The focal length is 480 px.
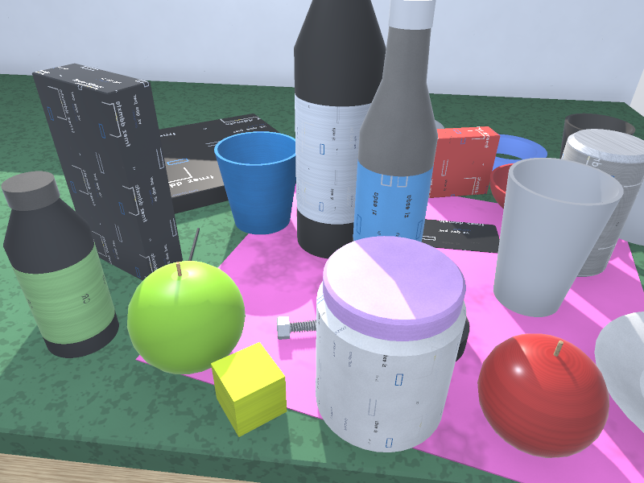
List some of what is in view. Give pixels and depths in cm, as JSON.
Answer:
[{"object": "card", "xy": [460, 236], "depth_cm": 49.8}, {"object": "cup", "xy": [549, 230], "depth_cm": 34.5}, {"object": "box", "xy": [113, 163], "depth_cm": 36.8}]

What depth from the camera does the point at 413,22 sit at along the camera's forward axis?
0.310 m

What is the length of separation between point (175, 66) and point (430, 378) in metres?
0.879

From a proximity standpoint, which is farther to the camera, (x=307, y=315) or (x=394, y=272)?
(x=307, y=315)

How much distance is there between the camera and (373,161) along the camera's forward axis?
1.173 ft

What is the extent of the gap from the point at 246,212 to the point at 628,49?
0.781 m

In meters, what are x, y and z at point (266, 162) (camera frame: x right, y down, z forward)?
(-0.061, -0.087, 0.521)

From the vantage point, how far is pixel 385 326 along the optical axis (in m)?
0.236

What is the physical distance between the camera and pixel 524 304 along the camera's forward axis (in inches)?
15.49

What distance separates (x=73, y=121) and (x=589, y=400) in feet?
1.311

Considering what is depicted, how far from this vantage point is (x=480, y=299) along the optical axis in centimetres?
41.7

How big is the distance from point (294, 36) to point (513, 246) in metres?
0.676

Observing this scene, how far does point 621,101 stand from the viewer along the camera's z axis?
2.929ft

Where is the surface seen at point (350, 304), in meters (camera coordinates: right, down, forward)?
(0.015, 0.032, 0.244)

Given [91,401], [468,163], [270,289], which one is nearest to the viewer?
[91,401]

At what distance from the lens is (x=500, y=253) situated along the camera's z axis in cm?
39.7

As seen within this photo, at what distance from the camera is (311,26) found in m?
0.365

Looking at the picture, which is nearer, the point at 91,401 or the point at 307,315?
the point at 91,401
